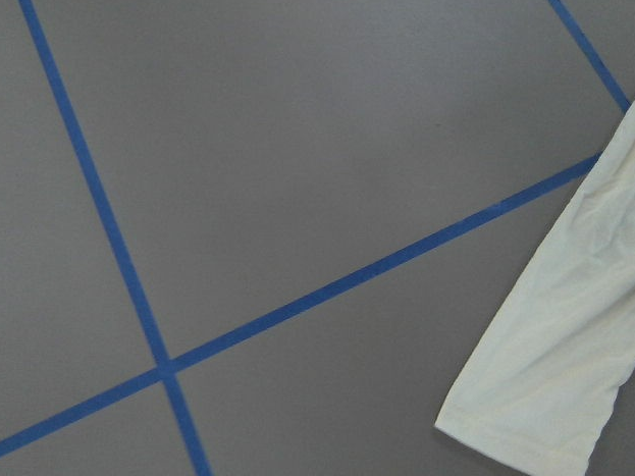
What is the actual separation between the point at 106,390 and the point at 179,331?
63mm

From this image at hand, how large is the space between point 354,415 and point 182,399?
0.118m

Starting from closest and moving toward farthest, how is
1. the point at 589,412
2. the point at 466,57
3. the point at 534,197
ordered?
1. the point at 589,412
2. the point at 534,197
3. the point at 466,57

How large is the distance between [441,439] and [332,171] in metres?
0.206

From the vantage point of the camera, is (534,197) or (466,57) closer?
(534,197)

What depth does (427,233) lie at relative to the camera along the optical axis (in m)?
0.353

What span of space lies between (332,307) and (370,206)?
8.1 centimetres

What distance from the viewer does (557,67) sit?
0.385 meters

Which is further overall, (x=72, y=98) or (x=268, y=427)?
(x=72, y=98)

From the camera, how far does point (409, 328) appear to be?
33.7 cm

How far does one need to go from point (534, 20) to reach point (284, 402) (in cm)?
36.3

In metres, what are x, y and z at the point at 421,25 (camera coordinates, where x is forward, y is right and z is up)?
(0.393, 0.086, 0.175)

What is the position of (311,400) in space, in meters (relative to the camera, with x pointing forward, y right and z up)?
(0.326, -0.004, -0.112)

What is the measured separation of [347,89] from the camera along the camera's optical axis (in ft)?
1.246

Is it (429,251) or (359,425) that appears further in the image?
(429,251)

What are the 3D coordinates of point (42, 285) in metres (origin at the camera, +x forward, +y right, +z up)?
(0.343, -0.200, -0.035)

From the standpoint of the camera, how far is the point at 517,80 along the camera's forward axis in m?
0.382

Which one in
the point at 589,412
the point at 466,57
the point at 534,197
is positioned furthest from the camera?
the point at 466,57

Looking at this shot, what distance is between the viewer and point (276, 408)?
0.324 meters

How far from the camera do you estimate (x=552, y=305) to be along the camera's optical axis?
0.338 meters

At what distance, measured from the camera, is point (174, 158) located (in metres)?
0.366

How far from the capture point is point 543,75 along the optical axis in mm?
383

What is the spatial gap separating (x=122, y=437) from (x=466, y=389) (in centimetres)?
23.6
